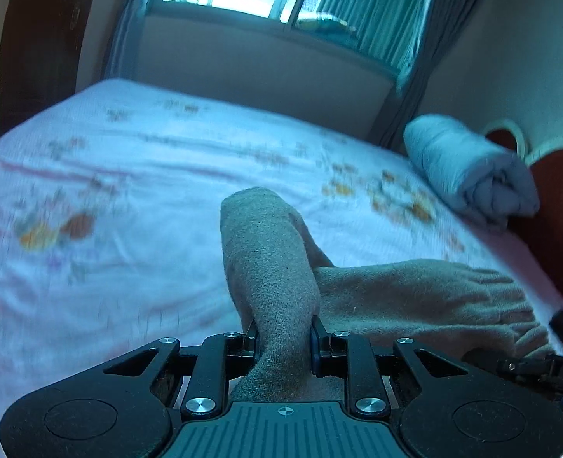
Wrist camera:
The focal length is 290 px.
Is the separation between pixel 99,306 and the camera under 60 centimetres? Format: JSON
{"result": true}

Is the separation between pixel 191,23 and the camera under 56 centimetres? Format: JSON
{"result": false}

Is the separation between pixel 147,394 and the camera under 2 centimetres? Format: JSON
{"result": false}

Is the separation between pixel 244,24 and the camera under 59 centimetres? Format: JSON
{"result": false}

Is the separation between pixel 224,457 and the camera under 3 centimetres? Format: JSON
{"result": false}

